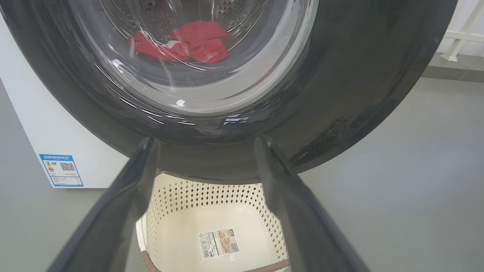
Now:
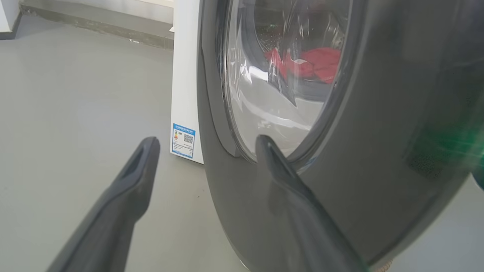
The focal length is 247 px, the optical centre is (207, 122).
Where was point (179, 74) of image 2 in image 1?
[17, 92]
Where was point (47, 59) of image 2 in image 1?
out of view
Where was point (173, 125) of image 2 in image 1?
[40, 156]
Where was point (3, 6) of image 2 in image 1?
out of view
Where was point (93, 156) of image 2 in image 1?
out of view
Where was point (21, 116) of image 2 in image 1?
out of view
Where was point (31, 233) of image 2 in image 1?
out of view
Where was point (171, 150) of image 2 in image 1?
[53, 184]
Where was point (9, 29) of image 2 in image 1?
out of view
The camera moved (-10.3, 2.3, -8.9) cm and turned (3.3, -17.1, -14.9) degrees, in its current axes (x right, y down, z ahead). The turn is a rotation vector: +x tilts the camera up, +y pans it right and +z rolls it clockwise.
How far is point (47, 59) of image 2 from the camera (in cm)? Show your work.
In image 1: out of view, so can't triangulate
Depth: about 120.5 cm
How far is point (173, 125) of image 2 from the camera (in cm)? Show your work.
In image 1: (40, 156)
Lens distortion: small
With the camera's turn undone = (40, 156) rotated by (-3.3, 17.1, 14.9) degrees = (126, 135)
Parallax in x = 126 - 173 = -47 px
Pixels from centre = 126 - 207 = -81 px
Depth = (focal length * move right - pixels from centre * move ahead) / parallax = (247 * (-10.3) - (-81) * (-8.9)) / (-47) = (-2544.1 - 720.9) / (-47) = -3265 / (-47) = 69.5 cm
